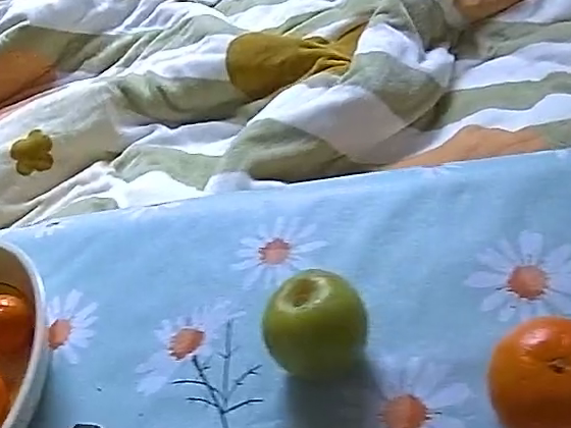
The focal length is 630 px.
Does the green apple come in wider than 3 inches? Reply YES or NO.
NO
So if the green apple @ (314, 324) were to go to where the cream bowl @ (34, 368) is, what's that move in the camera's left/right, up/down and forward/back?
6.4 inches to the left, 1.2 inches down and 0.9 inches forward
